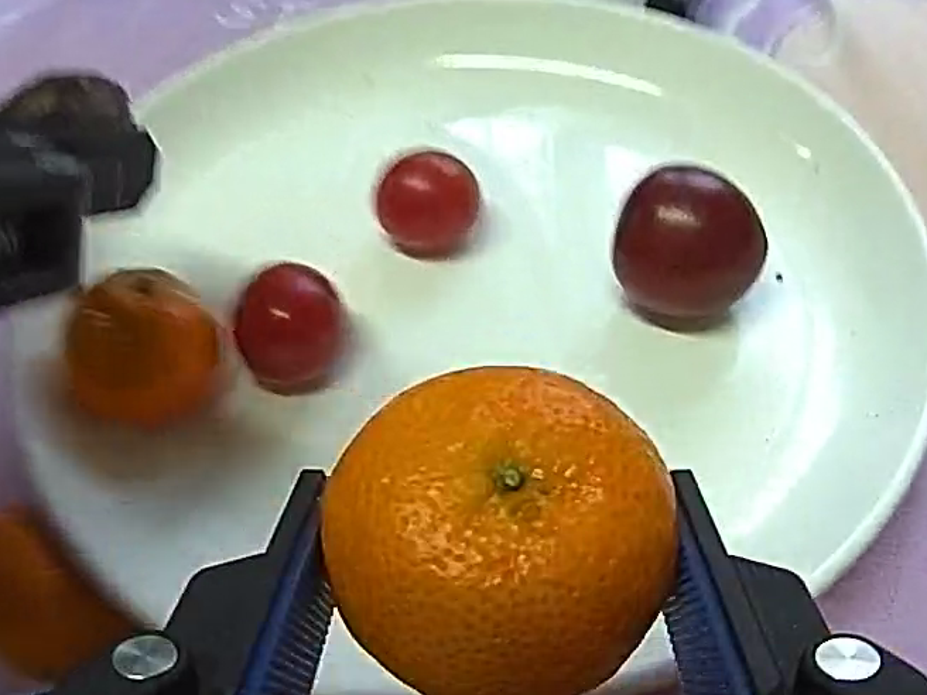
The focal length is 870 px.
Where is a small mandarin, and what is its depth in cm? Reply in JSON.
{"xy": [143, 343], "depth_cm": 19.7}
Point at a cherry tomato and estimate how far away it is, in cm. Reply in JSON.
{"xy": [287, 322], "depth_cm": 21.0}
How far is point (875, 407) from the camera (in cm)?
19.6
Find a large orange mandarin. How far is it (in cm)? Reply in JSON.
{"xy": [503, 534], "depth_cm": 9.1}
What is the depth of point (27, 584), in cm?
15.4
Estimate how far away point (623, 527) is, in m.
0.094
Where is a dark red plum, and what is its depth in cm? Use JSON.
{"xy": [690, 245], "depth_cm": 21.6}
